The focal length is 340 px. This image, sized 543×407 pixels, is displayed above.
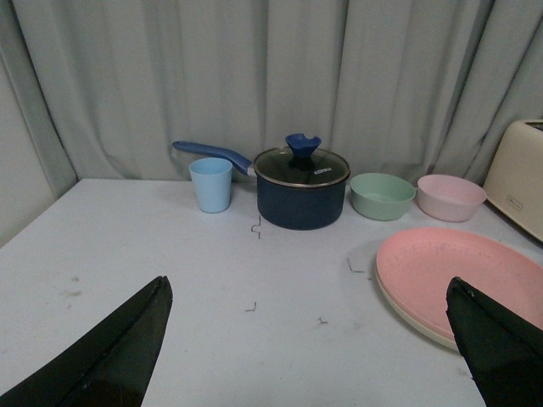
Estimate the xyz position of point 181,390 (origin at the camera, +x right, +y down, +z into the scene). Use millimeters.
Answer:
(-91, 183, 338)

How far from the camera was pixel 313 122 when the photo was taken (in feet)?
2.08

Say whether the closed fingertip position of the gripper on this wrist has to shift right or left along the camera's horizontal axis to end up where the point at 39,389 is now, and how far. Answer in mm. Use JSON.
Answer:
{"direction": "left", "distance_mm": 51}

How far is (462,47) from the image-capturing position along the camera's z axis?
0.55m

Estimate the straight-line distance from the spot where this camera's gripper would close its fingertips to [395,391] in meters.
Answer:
0.31

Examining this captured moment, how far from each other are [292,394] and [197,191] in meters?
0.38

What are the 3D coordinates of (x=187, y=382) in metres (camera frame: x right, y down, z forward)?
(-0.086, 0.179, 0.344)

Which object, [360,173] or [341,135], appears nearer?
[341,135]

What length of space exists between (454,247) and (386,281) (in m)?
0.17

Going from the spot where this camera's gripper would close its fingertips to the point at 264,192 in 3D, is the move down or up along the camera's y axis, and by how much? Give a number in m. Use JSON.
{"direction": "up", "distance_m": 0.048}

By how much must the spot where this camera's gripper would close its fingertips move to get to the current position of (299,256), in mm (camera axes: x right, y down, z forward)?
(35, 52, 418)

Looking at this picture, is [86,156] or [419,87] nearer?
[419,87]

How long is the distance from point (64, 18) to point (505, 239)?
813 millimetres

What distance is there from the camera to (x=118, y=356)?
0.07 m

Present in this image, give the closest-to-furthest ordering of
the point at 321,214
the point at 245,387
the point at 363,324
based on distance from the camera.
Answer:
the point at 245,387 < the point at 363,324 < the point at 321,214

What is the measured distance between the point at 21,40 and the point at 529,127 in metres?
0.88

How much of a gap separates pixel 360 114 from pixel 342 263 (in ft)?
0.93

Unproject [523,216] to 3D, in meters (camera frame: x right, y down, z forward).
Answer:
(0.435, 0.014, 0.579)

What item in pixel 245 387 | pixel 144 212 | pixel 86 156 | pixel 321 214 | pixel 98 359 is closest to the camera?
pixel 98 359

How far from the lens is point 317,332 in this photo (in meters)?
0.40

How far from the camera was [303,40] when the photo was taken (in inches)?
21.65

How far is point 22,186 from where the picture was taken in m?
0.58

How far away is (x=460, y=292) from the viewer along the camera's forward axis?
94 millimetres

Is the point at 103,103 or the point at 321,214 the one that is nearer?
the point at 321,214

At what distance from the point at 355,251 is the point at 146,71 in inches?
18.19

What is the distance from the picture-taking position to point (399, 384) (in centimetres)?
34.7

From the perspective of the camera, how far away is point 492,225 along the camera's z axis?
610 millimetres
